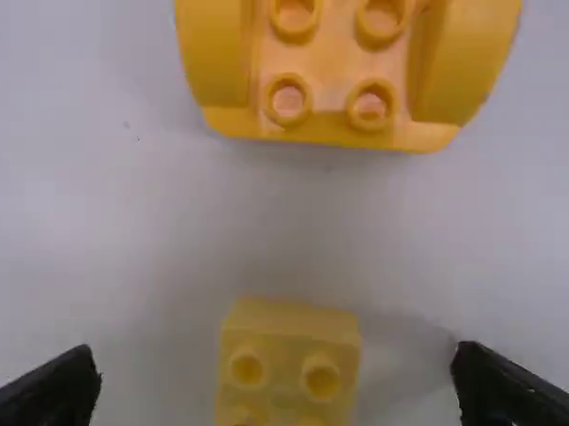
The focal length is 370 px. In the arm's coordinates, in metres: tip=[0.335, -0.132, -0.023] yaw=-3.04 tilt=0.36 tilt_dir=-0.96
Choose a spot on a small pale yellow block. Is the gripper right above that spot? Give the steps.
Small pale yellow block: pixel (285, 379)
Where the gripper would land: (276, 364)
Gap right in the picture ≈ 0.004 m
Gap up in the picture ≈ 0.004 m
Picture right, in the arm's axes = (cos(yaw), sin(yaw)) = (cos(-3.04), sin(-3.04)) = (-0.995, -0.101)
Picture up, in the arm's axes = (-sin(yaw), cos(yaw)) = (0.101, -0.995)
Move = gap right × picture right + gap up × picture up = 0.004 × (-0.995, -0.101) + 0.004 × (0.101, -0.995) = (-0.004, -0.004) m
Target = tip + move = (0.335, -0.132) + (-0.004, -0.004) = (0.331, -0.136) m
Length of the move = √((-0.004)² + (-0.004)²) = 0.006 m
Lined up (within 0.02 m)? 0.006 < 0.02, so yes
